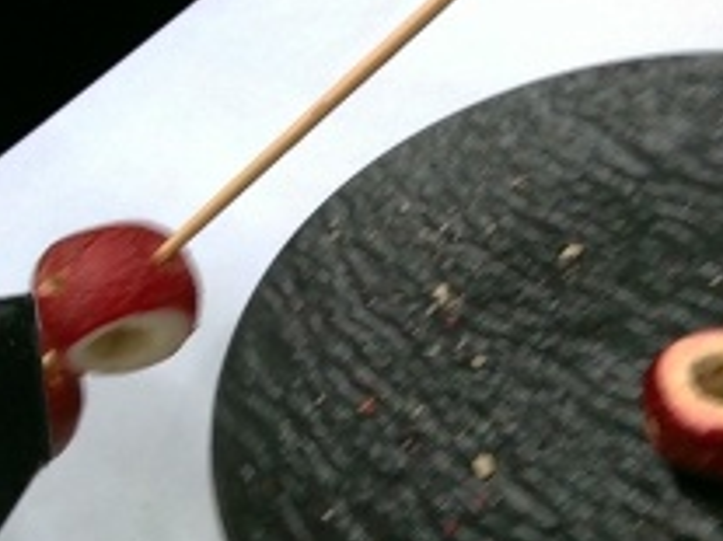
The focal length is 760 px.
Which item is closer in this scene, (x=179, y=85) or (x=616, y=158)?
(x=616, y=158)

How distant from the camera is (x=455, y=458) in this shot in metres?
0.19

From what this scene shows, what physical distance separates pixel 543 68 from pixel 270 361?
6.69 inches

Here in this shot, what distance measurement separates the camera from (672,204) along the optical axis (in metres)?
0.21

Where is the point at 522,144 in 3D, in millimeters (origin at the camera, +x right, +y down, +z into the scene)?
(52, -41, 248)

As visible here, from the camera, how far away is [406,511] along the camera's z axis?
18.0 centimetres

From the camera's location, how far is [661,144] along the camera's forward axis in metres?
0.23

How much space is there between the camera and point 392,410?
20.2cm

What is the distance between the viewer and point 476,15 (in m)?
0.36

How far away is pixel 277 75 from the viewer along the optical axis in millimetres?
399

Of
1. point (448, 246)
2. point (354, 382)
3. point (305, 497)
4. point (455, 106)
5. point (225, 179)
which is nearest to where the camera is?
point (305, 497)

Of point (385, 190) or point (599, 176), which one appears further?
point (385, 190)

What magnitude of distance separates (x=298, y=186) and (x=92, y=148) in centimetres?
16.9

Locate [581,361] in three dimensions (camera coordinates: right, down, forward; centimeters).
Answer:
(5.5, 2.3, 19.3)

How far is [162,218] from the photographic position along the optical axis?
0.34m

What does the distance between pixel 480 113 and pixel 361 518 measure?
0.470ft

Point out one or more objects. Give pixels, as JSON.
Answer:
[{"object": "thin wooden skewer", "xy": [344, 92]}]
